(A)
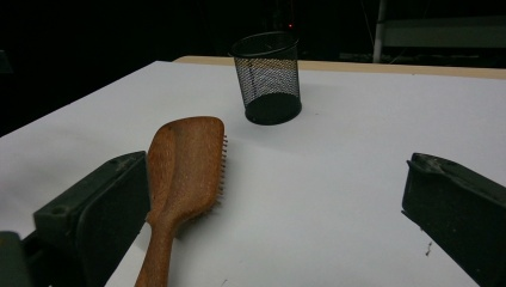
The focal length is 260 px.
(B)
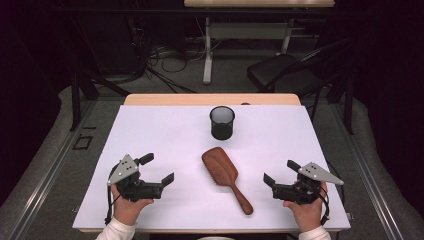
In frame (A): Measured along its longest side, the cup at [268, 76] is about 0.124 metres.
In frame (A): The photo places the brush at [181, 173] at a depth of 0.231 metres.
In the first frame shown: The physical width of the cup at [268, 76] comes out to 0.076 metres.
